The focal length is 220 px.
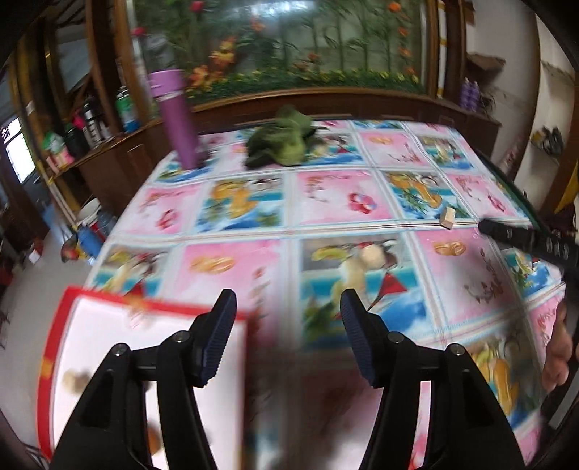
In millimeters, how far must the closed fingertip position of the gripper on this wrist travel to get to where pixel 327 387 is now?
90

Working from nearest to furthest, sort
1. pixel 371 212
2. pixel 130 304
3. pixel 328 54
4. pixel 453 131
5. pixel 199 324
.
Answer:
pixel 199 324 < pixel 130 304 < pixel 371 212 < pixel 453 131 < pixel 328 54

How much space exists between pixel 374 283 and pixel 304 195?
0.526ft

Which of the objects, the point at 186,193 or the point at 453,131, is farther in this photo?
the point at 453,131

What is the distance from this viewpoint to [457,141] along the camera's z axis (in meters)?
0.401

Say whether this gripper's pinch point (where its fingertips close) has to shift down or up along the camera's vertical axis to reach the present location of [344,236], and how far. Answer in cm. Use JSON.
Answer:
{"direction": "up", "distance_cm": 3.7}

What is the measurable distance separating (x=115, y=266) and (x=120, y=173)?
3.987 feet

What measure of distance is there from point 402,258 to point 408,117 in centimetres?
124.7

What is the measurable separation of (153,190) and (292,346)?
1.212ft

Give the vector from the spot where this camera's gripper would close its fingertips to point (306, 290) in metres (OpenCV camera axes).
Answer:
(0.019, 0.015, 0.078)

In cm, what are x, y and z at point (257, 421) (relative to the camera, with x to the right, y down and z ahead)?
(-2.3, 14.2, 12.8)

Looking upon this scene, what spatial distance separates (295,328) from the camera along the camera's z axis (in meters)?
0.184

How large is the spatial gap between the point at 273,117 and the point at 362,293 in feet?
3.655

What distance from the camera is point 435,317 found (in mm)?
169

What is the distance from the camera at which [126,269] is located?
24.1 cm

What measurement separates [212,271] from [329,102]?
1122 millimetres

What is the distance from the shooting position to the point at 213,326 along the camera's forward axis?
8.3cm

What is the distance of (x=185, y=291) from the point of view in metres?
0.219

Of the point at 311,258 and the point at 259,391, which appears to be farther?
the point at 311,258

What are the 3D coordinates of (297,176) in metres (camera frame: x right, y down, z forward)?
(0.017, -0.097, 0.344)

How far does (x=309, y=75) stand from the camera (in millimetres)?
965

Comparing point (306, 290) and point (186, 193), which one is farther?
point (186, 193)

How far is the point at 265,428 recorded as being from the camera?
123 millimetres

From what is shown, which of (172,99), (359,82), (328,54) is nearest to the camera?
(172,99)

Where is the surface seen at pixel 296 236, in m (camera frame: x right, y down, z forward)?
(0.011, -0.002, 0.256)

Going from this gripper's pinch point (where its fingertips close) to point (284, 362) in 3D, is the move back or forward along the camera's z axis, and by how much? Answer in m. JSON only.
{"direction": "forward", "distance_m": 0.033}

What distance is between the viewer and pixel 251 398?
14.2cm
